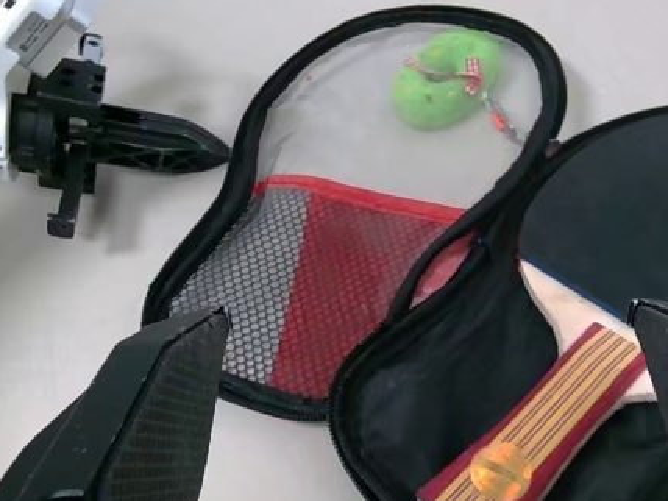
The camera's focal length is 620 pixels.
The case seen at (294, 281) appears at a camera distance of 295mm.
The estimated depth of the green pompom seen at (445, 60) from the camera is 380mm.
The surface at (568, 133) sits 325mm from the camera.
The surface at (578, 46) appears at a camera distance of 369mm.
